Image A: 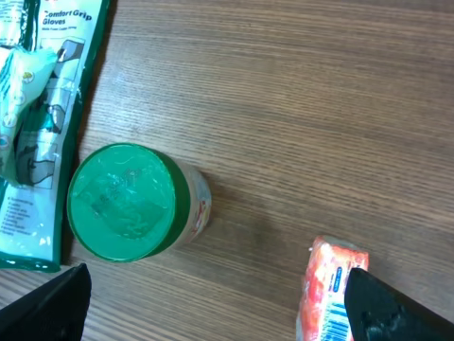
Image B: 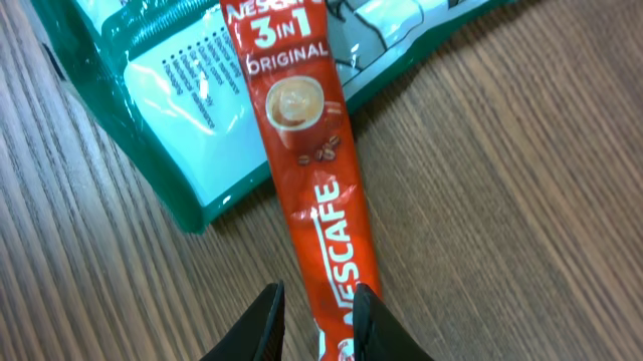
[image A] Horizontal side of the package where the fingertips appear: left
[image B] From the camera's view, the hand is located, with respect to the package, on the right.
